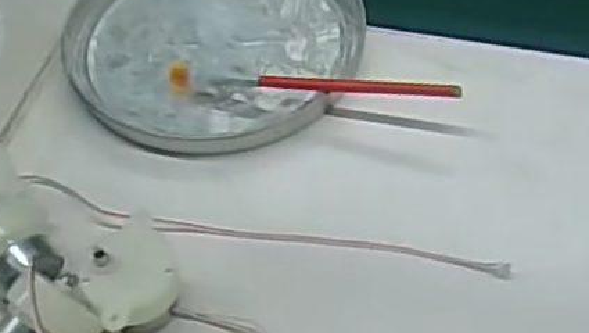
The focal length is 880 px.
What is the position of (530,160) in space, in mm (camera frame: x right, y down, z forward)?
(91, -2, 338)

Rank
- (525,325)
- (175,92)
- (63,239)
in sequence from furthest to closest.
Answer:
(175,92), (63,239), (525,325)

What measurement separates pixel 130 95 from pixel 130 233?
0.096 metres

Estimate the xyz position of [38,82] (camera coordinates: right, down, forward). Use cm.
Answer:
(-11.1, -3.7, 39.2)

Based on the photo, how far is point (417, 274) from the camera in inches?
12.56

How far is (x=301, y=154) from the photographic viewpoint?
1.160 feet

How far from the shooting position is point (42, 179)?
0.354 metres

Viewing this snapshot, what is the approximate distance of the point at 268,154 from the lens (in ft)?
1.165

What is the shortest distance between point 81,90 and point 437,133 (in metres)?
0.153

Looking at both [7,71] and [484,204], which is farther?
[7,71]

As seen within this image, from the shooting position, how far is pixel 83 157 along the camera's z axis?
362mm

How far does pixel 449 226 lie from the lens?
328mm

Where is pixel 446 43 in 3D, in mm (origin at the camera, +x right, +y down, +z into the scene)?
(69, -55, 395)

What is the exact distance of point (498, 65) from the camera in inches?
14.73

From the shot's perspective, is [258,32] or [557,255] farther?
[258,32]

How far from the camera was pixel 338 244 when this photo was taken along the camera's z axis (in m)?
0.325

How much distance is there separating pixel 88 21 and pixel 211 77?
0.237ft

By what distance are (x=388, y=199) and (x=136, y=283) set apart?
0.101 meters

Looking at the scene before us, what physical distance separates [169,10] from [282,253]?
0.156 meters

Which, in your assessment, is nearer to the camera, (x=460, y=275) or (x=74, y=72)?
(x=460, y=275)

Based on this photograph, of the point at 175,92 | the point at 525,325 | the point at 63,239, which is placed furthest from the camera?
the point at 175,92

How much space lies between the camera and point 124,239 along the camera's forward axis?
305 millimetres

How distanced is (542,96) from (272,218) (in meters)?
0.122
